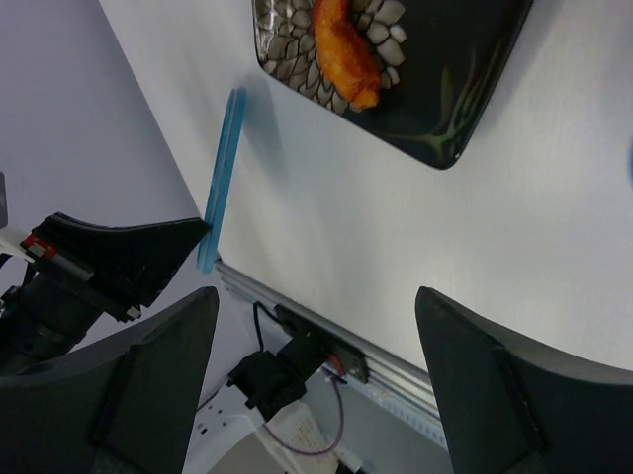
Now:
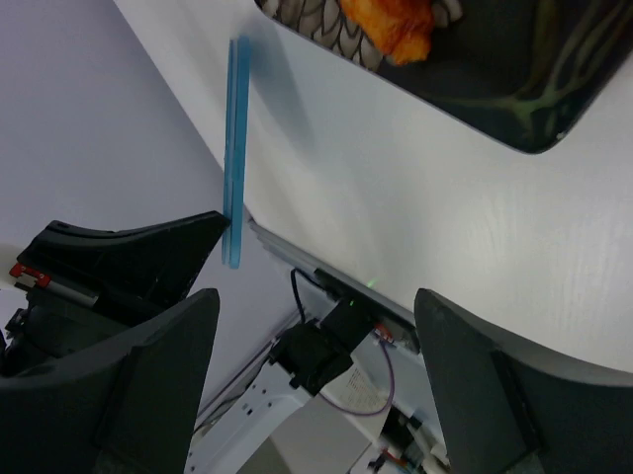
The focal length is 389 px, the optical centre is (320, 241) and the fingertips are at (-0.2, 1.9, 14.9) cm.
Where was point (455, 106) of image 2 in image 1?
[395, 139]
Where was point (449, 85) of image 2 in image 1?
[391, 125]
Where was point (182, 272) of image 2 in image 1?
[165, 264]
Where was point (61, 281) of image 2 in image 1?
[65, 255]
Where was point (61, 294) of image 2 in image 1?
[63, 266]
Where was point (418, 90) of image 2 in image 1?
[370, 128]
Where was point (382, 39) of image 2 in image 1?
[347, 90]
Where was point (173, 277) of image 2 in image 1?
[157, 268]
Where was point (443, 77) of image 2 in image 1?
[387, 121]
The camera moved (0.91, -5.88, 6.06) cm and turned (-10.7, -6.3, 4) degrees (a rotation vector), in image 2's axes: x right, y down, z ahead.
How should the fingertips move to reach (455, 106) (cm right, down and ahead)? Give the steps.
Match in image 1: (395, 139)
Lens distortion: small
Corrected for the turn = (395, 139) rotated by (10.7, 6.3, -4) degrees = (437, 45)
Disparity in y = 45 − 106 = -61 px
Pixels from centre = 45 − 241 = -196 px
Depth = (focal length × move down − pixels from centre × move ahead) ÷ disparity = (389 × (-5.88) − (-196) × 6.06) ÷ (-61) = (-2287.32 − (-1187.76)) ÷ (-61) = -1099.56 ÷ (-61) = 18.0 cm
Right of the camera = (x − centre x) × depth ÷ focal length = (455 − 320) × 18.0 ÷ 389 = 6.2 cm
Down from the camera = (y − centre y) × depth ÷ focal length = (106 − 241) × 18.0 ÷ 389 = -6.2 cm
From the fingertips = (right, down, depth) − fingertips = (6.2, -6.2, 18.0) − (-0.2, 1.9, 14.9) = (6.4, -8.1, 3.1) cm
Between the fingers? no
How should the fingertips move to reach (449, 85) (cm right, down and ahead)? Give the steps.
Match in image 1: (391, 125)
Lens distortion: small
Corrected for the turn = (391, 125) rotated by (10.7, 6.3, -4) degrees = (432, 29)
Disparity in y = 29 − 85 = -56 px
Pixels from centre = 29 − 241 = -212 px
Depth = (focal length × move down − pixels from centre × move ahead) ÷ disparity = (389 × (-5.88) − (-212) × 6.06) ÷ (-56) = (-2287.32 − (-1284.72)) ÷ (-56) = -1002.6 ÷ (-56) = 17.9 cm
Right of the camera = (x − centre x) × depth ÷ focal length = (449 − 320) × 17.9 ÷ 389 = 5.9 cm
Down from the camera = (y − centre y) × depth ÷ focal length = (85 − 241) × 17.9 ÷ 389 = -7.2 cm
From the fingertips = (right, down, depth) − fingertips = (5.9, -7.2, 17.9) − (-0.2, 1.9, 14.9) = (6.1, -9.1, 3.0) cm
Between the fingers? no
